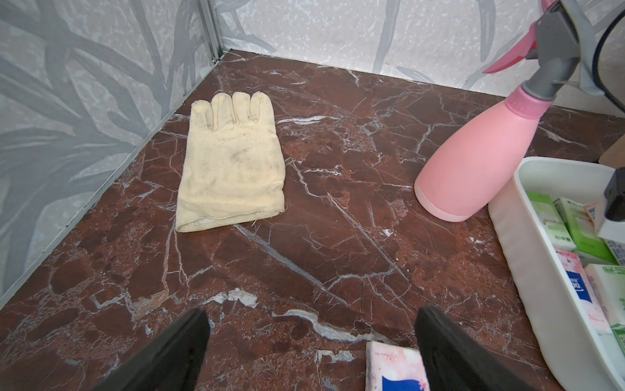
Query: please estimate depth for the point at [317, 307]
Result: 9.0 inches
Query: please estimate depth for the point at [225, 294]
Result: 9.0 inches
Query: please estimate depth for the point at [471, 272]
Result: 10.1 inches
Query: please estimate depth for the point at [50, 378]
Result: 7.4 inches
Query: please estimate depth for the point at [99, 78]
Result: 12.6 inches
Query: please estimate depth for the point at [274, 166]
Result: 12.2 inches
